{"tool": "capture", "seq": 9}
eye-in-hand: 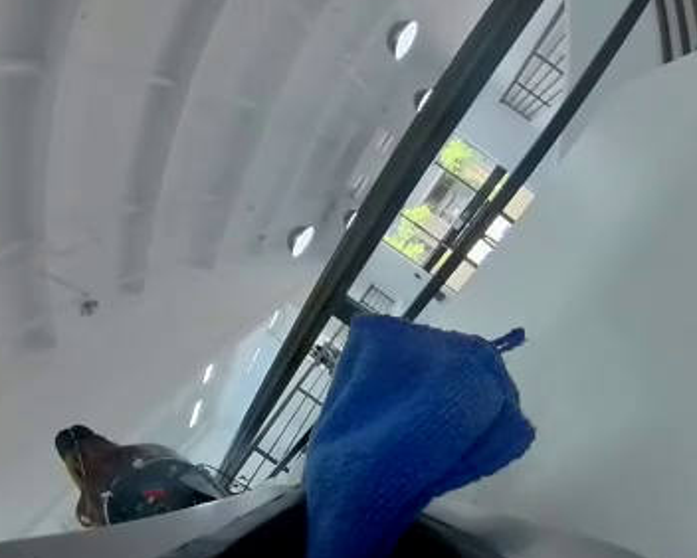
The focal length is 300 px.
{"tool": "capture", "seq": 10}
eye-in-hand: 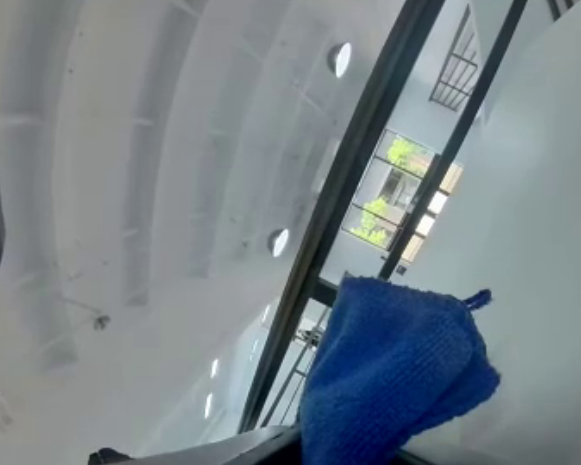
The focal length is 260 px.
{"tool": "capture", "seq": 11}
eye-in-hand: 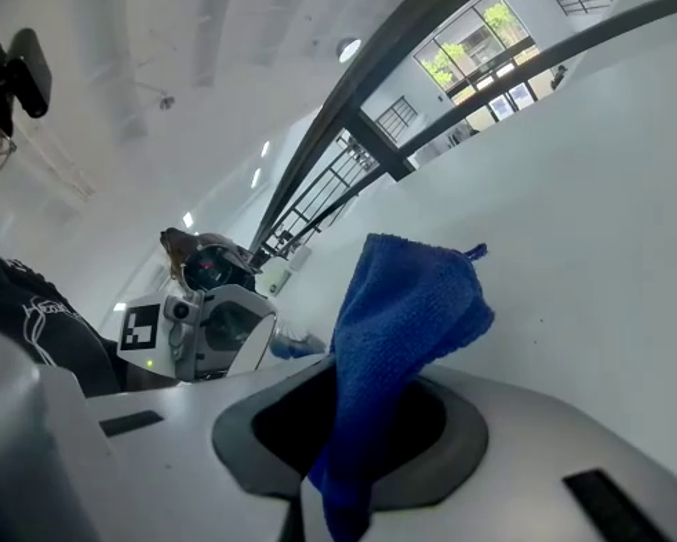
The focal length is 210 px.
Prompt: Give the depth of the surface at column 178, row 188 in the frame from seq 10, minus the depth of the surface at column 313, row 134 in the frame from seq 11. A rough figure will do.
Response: 11 ft

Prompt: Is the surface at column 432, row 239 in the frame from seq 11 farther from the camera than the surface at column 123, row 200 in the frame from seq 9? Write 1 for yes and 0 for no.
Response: 0

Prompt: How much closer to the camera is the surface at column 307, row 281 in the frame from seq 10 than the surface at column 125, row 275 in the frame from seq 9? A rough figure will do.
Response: 9 ft

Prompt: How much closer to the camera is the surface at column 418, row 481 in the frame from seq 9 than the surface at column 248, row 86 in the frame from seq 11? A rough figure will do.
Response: 9 ft

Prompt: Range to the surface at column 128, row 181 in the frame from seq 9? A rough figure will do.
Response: 10 ft

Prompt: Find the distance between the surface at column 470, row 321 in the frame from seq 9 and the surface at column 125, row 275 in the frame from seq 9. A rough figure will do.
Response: 14 ft

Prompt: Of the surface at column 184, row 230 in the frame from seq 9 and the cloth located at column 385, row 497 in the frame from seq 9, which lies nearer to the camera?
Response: the cloth located at column 385, row 497 in the frame from seq 9

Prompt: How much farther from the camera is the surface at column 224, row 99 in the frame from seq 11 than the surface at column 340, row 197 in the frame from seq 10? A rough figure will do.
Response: 7 ft

